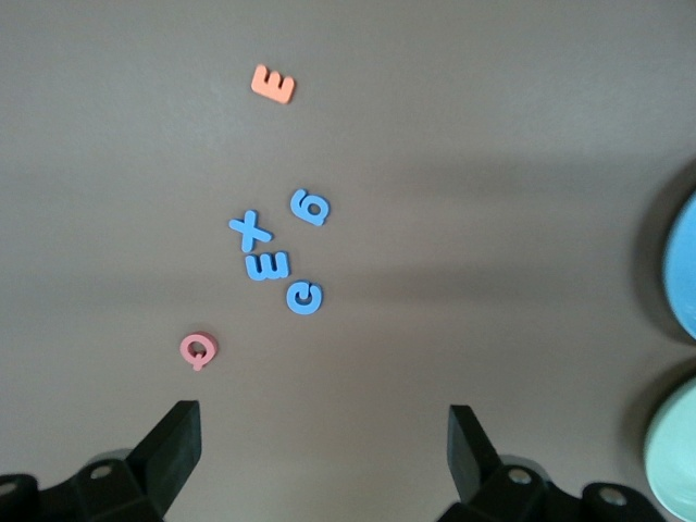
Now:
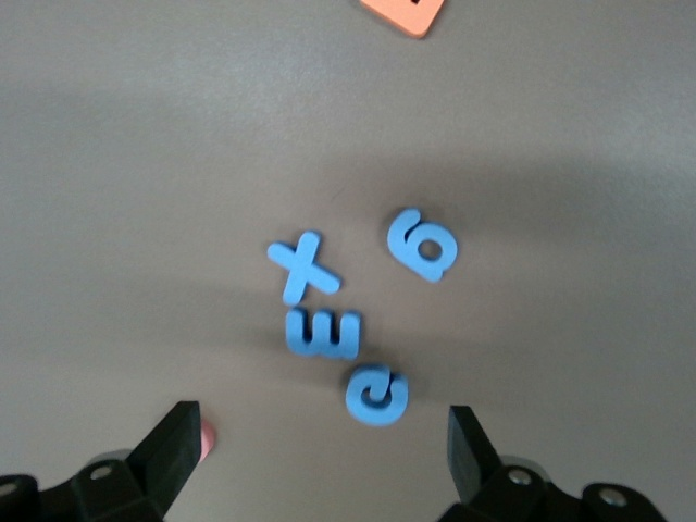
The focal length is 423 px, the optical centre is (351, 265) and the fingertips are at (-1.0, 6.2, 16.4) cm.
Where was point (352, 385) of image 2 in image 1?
[289, 293]
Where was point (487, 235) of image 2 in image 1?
[343, 196]
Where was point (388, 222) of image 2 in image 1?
[290, 198]
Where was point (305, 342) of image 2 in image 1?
[258, 272]
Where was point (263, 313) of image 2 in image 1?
[232, 260]
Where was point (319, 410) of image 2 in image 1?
[273, 311]
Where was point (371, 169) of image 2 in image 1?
[276, 172]
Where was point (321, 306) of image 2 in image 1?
[263, 250]
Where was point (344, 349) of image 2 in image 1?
[280, 272]
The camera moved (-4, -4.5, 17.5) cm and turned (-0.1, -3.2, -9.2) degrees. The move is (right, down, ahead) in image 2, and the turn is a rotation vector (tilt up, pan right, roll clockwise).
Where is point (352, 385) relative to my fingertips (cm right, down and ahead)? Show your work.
Same point in image 1: (289, 293)
Lens distortion: small
Without the rotation = (289, 293) rotated by (0.1, 3.2, 9.2) degrees = (309, 284)
Parallax in y = 284 - 385 = -101 px
Pixels from centre = 284 - 265 = 19 px
Depth = (focal length * move down - pixels from centre * move ahead) / parallax = (423 * (-4.5) - 19 * 17.5) / (-101) = (-1903.5 - 332.5) / (-101) = -2236 / (-101) = 22.1 cm
Right of the camera = (x - centre x) * depth / focal length = (352 - 351) * 22.1 / 423 = 0.1 cm
Down from the camera = (y - centre y) * depth / focal length = (385 - 265) * 22.1 / 423 = 6.3 cm
Offset = (right, down, depth) - fingertips = (0.1, 6.3, 22.1) - (-1.0, 6.2, 16.4) = (1.1, 0.1, 5.7) cm
Would closing now pinch that exact spot? no
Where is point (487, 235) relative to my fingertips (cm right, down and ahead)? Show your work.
Same point in image 1: (343, 196)
Lens distortion: small
Without the rotation = (343, 196) rotated by (0.1, 3.2, 9.2) degrees = (378, 197)
Parallax in x = 378 - 487 = -109 px
Pixels from centre = 378 - 351 = 27 px
Depth = (focal length * move right - pixels from centre * move ahead) / parallax = (423 * (-4) - 27 * 17.5) / (-109) = (-1692 - 472.5) / (-109) = -2164.5 / (-109) = 19.9 cm
Right of the camera = (x - centre x) * depth / focal length = (487 - 351) * 19.9 / 423 = 6.4 cm
Down from the camera = (y - centre y) * depth / focal length = (235 - 265) * 19.9 / 423 = -1.4 cm
Offset = (right, down, depth) - fingertips = (6.4, -1.4, 19.9) - (-1.0, 6.2, 16.4) = (7.4, -7.6, 3.5) cm
Would closing now pinch that exact spot? no
